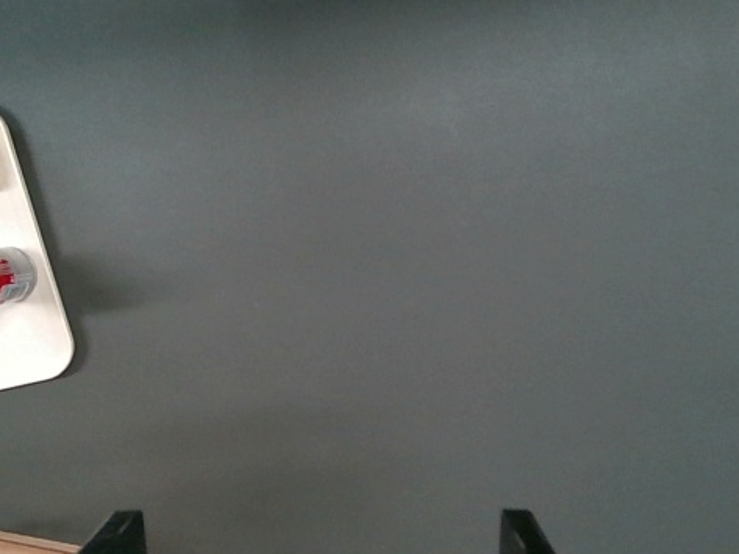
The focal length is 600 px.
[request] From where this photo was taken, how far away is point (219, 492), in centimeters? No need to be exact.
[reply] Estimated at 58cm.
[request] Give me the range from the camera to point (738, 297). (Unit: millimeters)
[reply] 561mm or so.
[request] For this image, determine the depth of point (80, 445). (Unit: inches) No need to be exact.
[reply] It's about 23in away.
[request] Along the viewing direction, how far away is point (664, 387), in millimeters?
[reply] The camera is 570mm from point (664, 387).
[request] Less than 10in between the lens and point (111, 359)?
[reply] Nope
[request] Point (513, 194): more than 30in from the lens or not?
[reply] Nope
